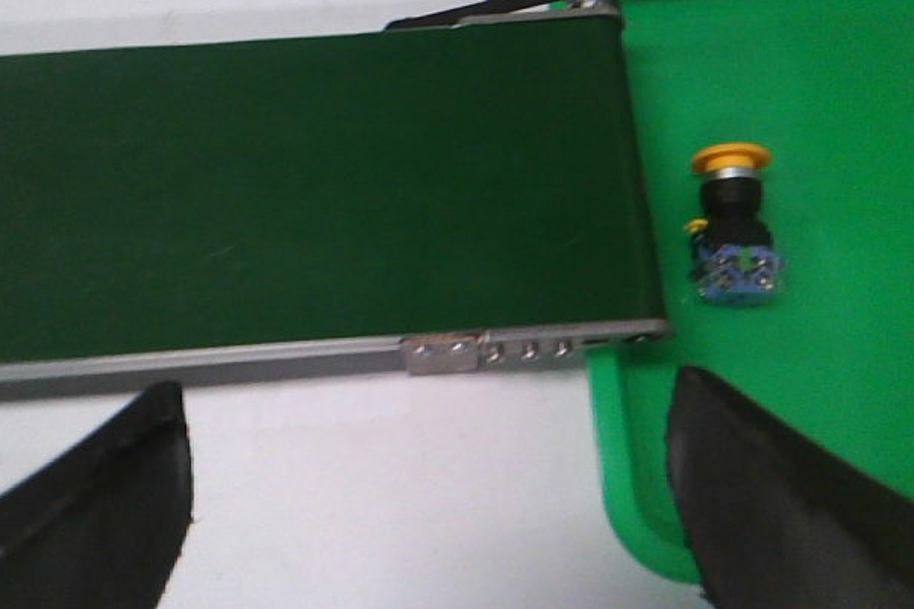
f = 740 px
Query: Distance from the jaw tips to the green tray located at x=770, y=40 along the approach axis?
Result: 34.6 cm or so.
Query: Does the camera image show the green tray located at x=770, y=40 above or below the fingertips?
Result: The green tray located at x=770, y=40 appears above the fingertips in the camera image.
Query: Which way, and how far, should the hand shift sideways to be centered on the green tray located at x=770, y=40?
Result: My estimate is 19.4 cm to the right.
